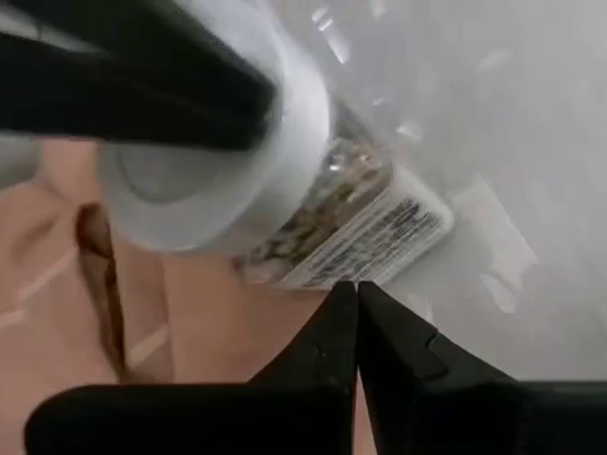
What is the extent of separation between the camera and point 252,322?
14.4 centimetres

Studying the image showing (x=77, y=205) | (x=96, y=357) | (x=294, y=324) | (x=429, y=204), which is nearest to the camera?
(x=429, y=204)

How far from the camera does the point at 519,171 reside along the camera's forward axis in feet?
0.46

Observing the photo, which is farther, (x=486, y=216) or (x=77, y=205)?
(x=77, y=205)

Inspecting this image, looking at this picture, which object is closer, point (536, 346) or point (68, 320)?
point (536, 346)

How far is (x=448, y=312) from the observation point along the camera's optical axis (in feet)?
0.48

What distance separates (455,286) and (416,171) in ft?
0.15

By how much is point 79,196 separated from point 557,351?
0.687ft

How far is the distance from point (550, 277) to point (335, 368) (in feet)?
0.34

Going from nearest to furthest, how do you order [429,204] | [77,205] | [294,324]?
[429,204], [294,324], [77,205]

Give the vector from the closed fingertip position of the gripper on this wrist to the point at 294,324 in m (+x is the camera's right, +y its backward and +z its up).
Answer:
(-0.018, -0.029, -0.014)

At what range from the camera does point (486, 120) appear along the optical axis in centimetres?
14.9

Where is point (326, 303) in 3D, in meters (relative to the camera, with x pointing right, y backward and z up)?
(0.005, -0.089, -0.017)

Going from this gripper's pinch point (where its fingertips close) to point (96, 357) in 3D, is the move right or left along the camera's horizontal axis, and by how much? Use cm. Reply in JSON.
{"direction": "left", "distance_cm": 9.7}

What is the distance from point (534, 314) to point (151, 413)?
13.1cm

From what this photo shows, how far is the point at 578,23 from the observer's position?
138mm

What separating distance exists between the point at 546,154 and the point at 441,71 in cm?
5.3

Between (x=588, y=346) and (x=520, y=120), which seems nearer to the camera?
(x=588, y=346)

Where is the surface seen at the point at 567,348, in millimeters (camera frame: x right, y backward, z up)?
(83, -125, -38)

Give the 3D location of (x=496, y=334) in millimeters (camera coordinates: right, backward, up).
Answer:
(65, -136, -36)

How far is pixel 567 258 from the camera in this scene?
129 mm

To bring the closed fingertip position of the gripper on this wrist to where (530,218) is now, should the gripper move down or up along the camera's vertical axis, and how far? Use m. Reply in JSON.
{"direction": "up", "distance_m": 0.022}

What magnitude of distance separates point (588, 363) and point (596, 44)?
0.345 feet

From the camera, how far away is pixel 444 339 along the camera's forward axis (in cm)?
7.2

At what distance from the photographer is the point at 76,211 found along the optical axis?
0.623ft

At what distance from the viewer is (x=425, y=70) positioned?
165 millimetres

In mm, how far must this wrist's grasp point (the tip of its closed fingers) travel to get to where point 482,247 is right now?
61
